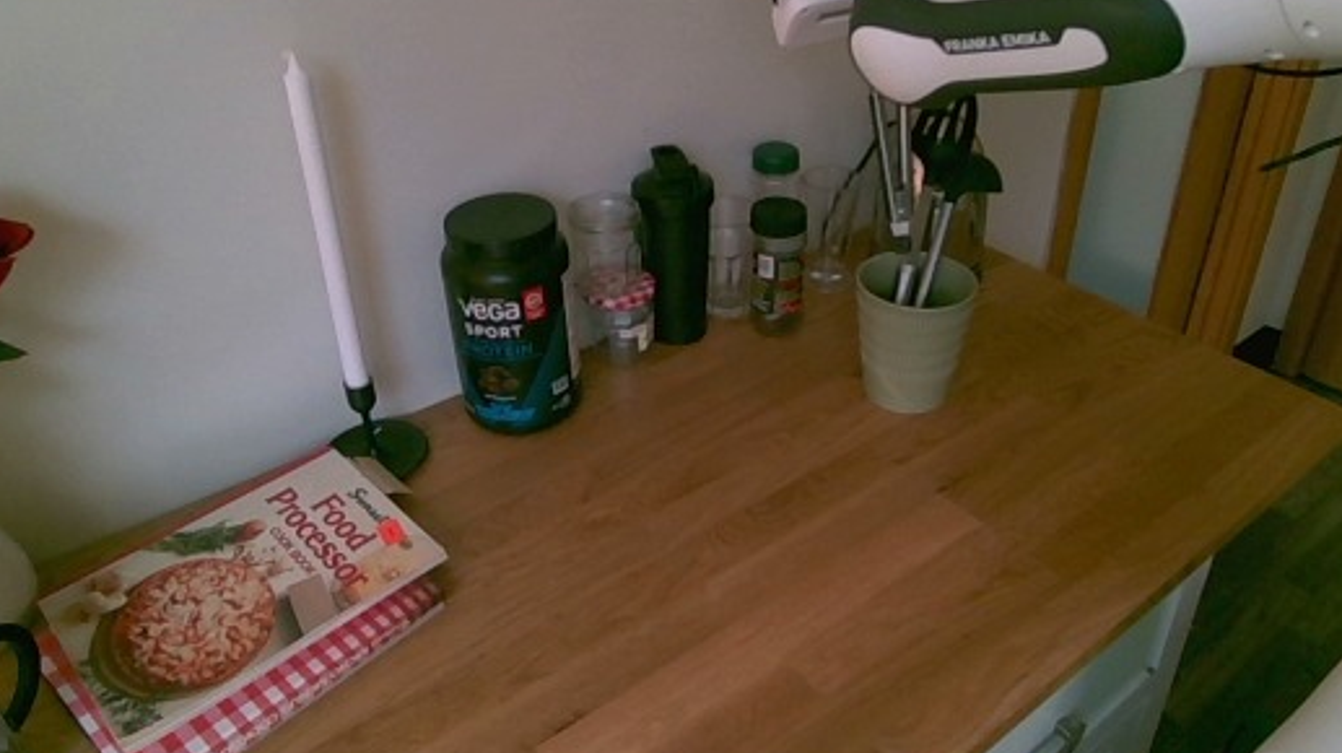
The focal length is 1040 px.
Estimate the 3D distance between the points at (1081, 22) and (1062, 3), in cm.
1.4
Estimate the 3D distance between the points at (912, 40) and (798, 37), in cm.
23.7
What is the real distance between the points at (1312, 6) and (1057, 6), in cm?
12.4
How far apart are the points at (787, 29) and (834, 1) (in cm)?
4.8
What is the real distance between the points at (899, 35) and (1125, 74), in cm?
15.6
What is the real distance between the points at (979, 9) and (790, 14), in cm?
26.3
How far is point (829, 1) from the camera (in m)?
0.84
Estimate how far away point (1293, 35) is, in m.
0.50
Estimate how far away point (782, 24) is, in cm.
86.9
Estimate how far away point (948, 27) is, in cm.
63.1
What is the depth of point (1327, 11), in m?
0.47
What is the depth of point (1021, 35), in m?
0.59
